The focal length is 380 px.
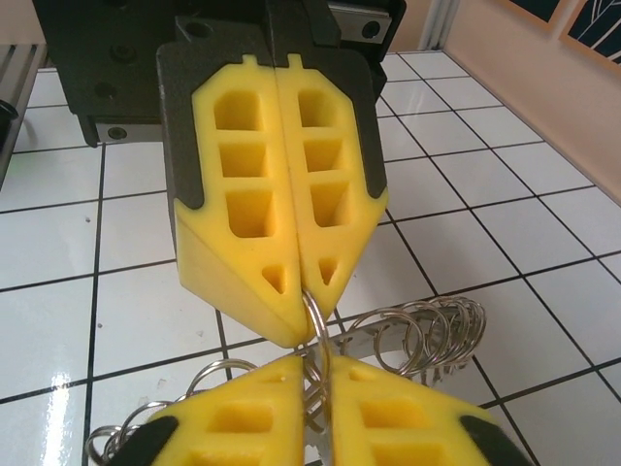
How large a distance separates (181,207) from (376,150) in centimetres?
5.0

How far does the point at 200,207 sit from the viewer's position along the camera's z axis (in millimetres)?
78

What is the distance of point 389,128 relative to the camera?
0.544 metres

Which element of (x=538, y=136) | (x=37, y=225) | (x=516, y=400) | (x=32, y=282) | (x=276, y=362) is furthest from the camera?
(x=538, y=136)

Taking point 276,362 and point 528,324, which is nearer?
point 276,362

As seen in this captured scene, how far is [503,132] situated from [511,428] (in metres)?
0.430

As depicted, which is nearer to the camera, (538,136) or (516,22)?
(538,136)

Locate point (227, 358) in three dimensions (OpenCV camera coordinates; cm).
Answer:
(-6.6, 9.7, 30.4)

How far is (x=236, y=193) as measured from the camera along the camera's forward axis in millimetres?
82

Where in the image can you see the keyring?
(316, 312)

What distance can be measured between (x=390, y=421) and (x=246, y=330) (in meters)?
0.262

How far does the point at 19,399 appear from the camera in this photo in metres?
0.271

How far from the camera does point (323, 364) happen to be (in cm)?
8.6

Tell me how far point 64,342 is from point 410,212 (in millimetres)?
355

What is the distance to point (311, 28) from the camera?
9.7 cm

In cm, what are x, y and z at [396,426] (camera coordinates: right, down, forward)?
(1.6, 3.6, 7.2)

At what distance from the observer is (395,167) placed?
1.600 feet

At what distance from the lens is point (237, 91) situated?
0.284 feet
